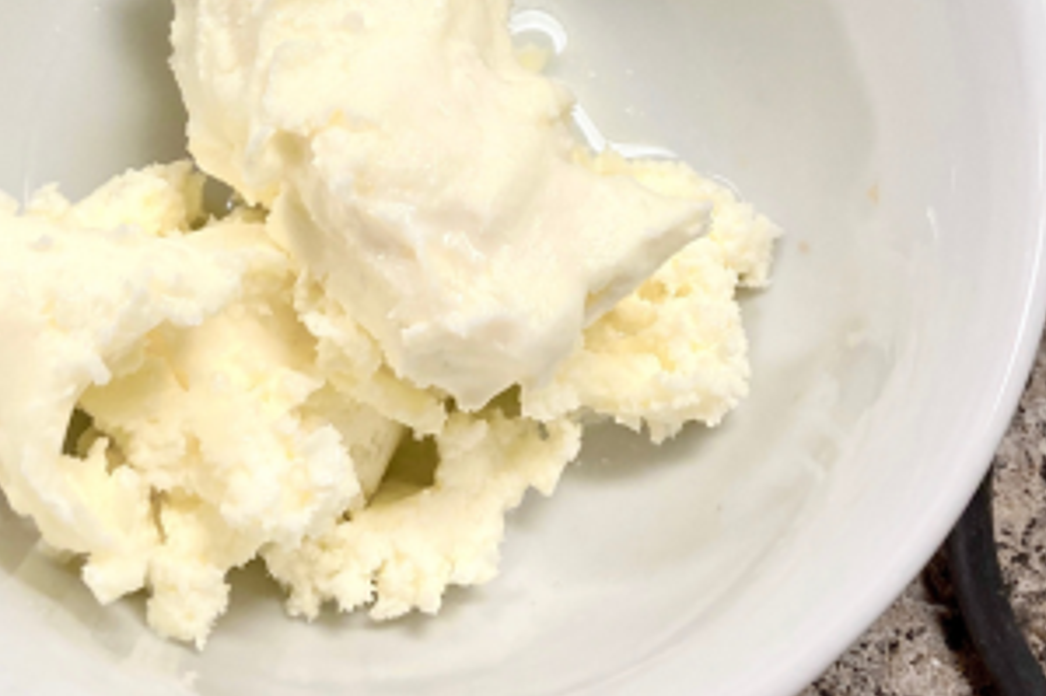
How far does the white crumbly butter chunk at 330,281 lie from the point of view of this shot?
25.3 cm

